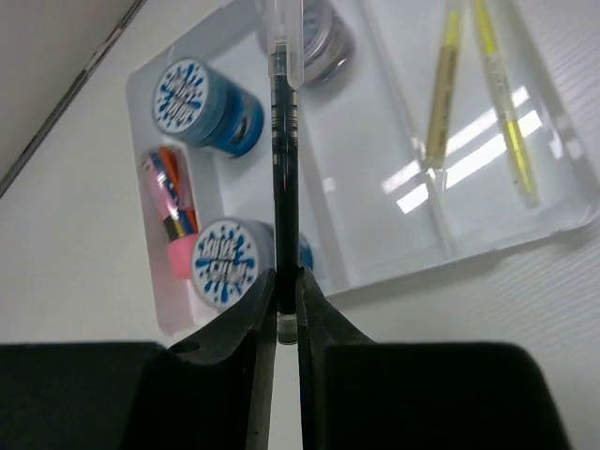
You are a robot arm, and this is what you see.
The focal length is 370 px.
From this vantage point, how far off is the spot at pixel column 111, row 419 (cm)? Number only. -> 3.0
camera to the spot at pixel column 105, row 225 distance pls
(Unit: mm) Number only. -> 445
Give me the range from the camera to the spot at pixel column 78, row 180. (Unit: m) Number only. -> 0.487
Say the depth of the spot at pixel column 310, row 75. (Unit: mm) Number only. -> 284
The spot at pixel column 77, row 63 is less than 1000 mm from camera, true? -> Yes
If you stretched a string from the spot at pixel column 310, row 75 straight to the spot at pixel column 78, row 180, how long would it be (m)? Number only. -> 0.369
